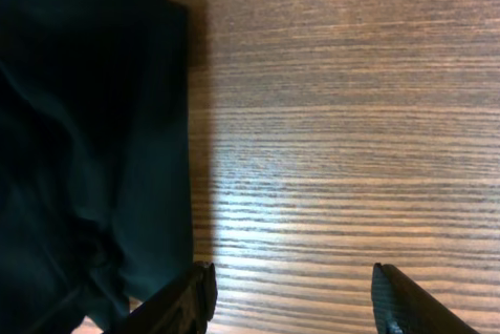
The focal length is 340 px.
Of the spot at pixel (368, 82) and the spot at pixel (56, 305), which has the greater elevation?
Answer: spot at pixel (56, 305)
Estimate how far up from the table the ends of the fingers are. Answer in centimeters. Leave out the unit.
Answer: 7.1
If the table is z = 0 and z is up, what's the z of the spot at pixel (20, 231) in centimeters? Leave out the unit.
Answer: 2.1
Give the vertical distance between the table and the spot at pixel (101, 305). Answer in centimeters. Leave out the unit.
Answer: 1.7
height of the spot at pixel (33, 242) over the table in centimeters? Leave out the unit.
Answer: 2.1
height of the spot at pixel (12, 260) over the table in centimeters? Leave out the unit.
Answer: 2.6
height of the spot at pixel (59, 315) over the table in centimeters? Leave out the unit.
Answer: 2.6
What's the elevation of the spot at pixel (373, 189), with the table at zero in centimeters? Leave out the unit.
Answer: 0.0
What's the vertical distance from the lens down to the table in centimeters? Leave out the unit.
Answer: 14.5
